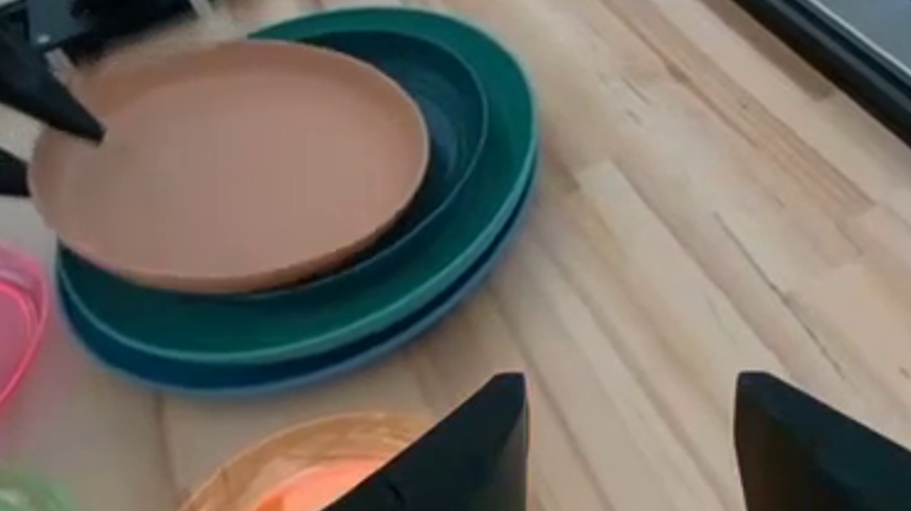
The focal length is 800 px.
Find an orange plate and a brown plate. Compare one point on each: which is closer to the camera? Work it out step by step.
Orange plate: pixel (285, 480), depth ≈ 33.8 cm
Brown plate: pixel (253, 174), depth ≈ 41.7 cm
Comparison: 33.8 < 41.7
Closer: orange plate
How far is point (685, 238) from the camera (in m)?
0.39
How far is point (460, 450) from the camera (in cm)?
7.8
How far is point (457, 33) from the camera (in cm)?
45.8
